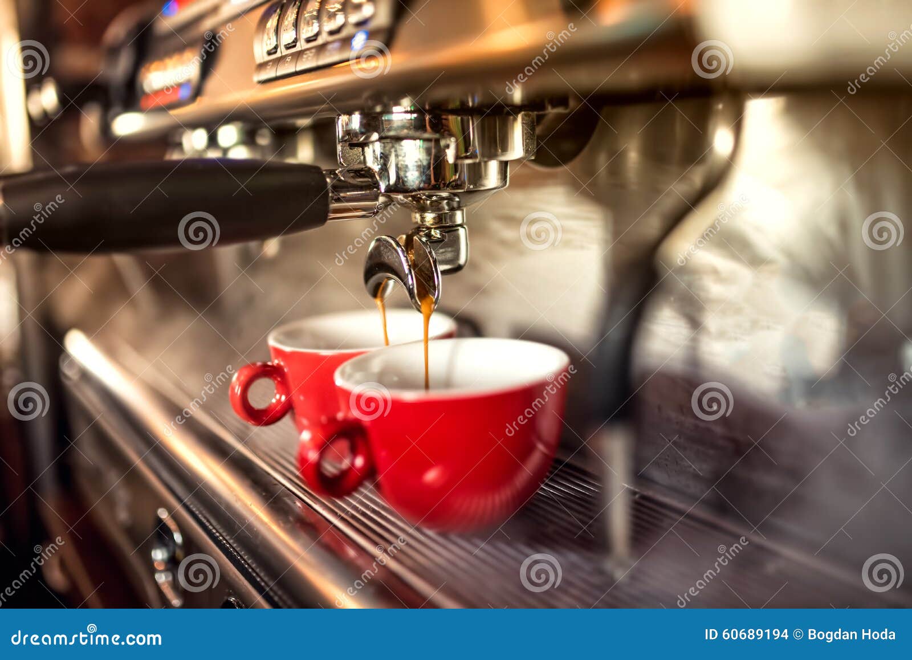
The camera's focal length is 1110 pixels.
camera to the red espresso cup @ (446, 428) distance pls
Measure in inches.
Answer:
15.3
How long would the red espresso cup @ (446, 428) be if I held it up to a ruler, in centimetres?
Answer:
9.7
